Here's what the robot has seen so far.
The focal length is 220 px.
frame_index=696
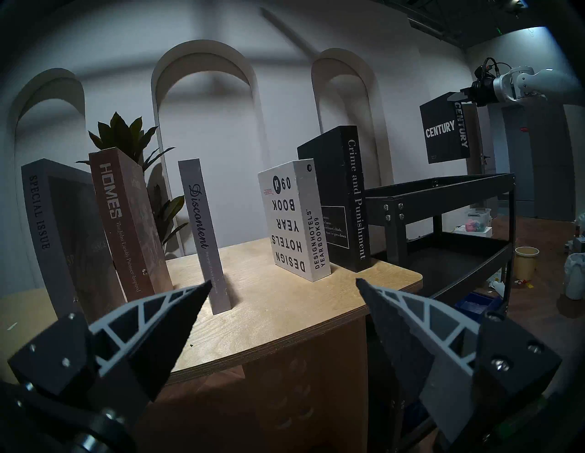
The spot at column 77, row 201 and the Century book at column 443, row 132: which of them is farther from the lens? the Century book at column 443, row 132
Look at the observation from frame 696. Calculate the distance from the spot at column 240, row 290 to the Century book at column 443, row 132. 0.803m
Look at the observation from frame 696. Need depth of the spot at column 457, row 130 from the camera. 0.626m
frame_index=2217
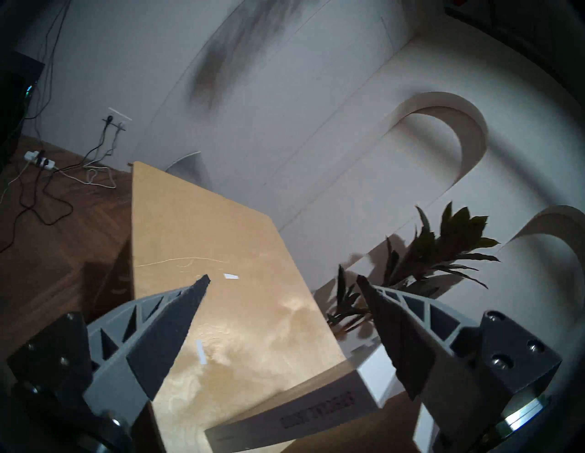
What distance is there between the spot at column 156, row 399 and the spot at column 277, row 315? 0.362m
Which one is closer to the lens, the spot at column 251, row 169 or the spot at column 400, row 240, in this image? the spot at column 400, row 240
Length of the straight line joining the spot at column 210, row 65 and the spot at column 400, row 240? 1.713m
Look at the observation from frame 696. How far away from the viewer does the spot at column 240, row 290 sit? 0.420m
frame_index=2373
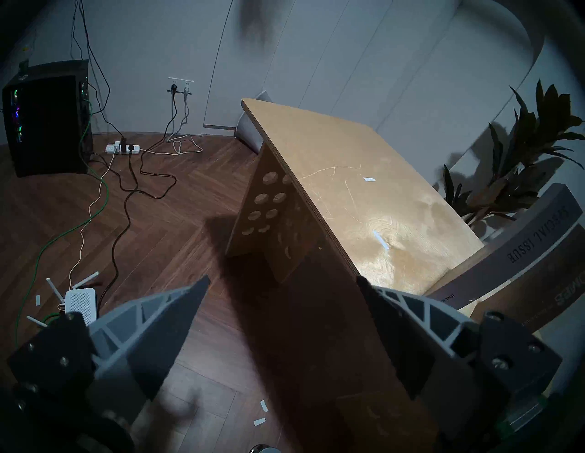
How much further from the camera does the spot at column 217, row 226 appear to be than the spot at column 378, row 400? 0.554m
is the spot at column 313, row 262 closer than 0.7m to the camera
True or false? false
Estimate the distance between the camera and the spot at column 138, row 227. 1.024m
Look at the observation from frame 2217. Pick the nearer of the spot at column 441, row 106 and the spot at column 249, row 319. the spot at column 249, row 319
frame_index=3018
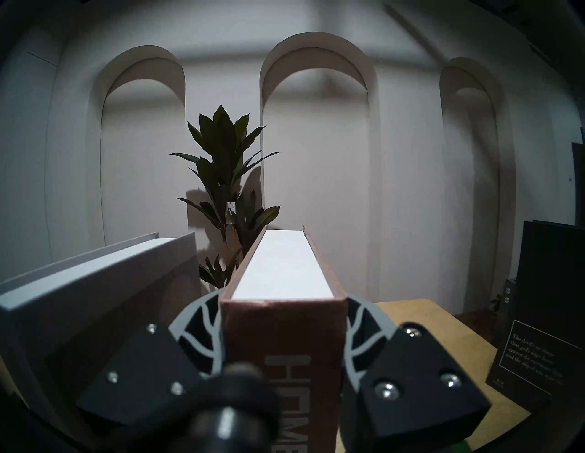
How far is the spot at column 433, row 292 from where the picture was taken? 1.562m
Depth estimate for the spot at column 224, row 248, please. 1.356m
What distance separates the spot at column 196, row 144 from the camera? 1.449m
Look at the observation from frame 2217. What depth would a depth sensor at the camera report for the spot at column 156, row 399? 0.263m
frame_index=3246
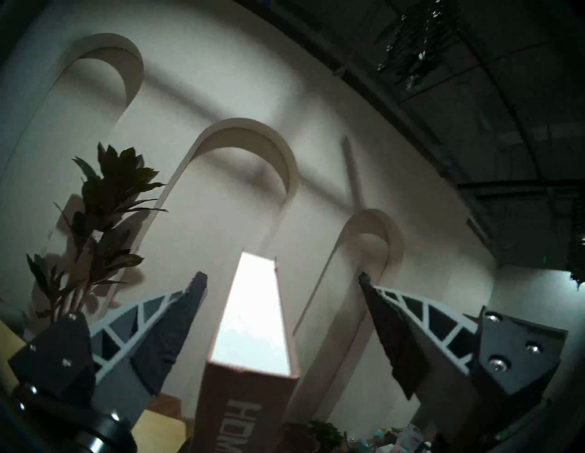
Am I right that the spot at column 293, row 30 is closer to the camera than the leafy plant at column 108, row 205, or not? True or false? false
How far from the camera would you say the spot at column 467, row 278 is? 2.867m
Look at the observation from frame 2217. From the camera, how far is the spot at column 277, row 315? 0.589m
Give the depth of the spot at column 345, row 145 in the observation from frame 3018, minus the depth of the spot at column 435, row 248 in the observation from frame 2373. 1.124m
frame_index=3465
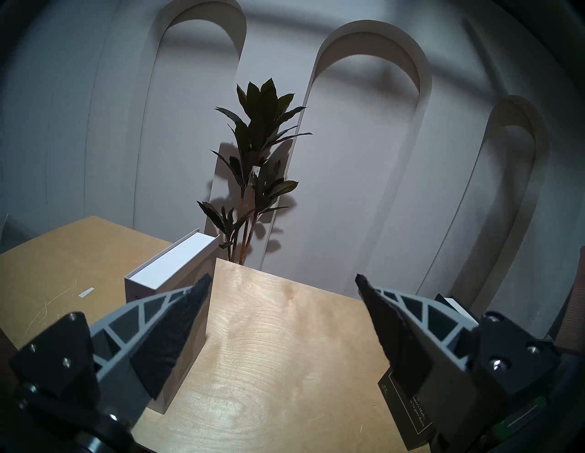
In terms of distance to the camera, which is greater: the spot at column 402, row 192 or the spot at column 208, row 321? the spot at column 402, row 192
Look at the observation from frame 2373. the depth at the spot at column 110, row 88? 1.155m
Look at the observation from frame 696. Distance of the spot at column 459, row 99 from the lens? 0.569m
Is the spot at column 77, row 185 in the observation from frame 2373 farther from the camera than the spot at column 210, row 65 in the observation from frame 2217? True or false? false
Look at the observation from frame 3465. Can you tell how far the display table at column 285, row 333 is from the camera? 0.560m
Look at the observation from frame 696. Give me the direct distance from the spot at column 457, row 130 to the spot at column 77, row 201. 0.970m
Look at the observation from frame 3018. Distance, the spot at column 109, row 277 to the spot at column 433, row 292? 1.958m
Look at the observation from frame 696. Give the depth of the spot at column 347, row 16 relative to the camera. 1.913m
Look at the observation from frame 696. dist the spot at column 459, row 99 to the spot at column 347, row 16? 2.224m
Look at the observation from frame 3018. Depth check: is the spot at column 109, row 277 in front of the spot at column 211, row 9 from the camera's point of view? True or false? true
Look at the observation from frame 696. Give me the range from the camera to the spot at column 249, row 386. 0.580m
